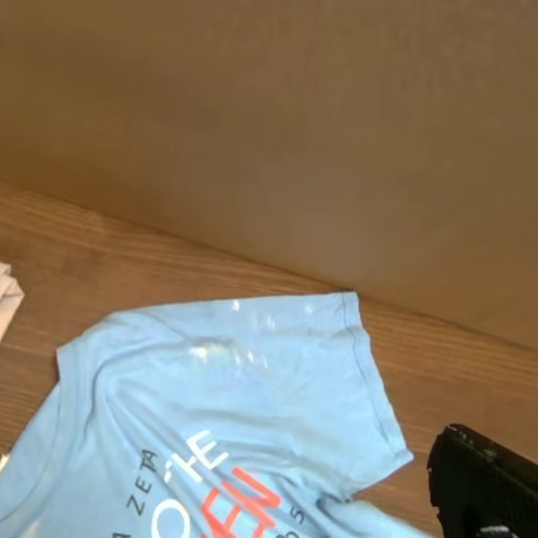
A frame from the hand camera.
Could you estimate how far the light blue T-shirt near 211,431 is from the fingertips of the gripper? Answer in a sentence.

The separation between the fingertips and the light blue T-shirt near 211,431 measures 0.365 metres.

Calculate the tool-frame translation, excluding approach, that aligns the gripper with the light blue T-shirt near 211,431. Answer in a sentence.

In the gripper frame, pointing the fingers straight at the light blue T-shirt near 211,431 calls for a shift of 0.005 metres to the right and 0.254 metres down.

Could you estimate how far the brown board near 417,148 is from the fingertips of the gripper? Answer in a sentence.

The separation between the fingertips and the brown board near 417,148 measures 0.317 metres.

